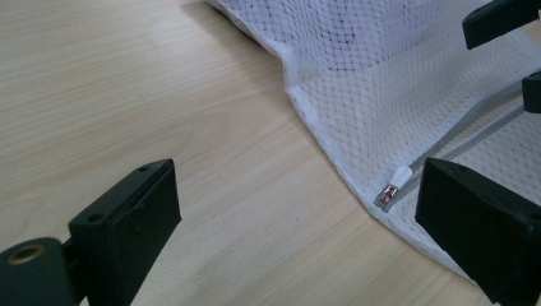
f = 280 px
1. How far back from the lens is the zipper at (401, 177)? In cm, please. Round it. Just the number.
18
2. how far away is the zipper at (401, 177) from point (507, 166)
In cm, please. Round it. Just the number.
10
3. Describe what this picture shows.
A white mesh fabric item with a grey zipper lies on a light wood-grain surface, with black gripper parts visible at the edges of the view.
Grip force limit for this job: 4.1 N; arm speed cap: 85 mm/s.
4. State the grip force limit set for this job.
4.1 N
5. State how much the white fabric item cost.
I can't tell its price from the photo.
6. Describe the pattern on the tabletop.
It has a light wood-grain pattern.
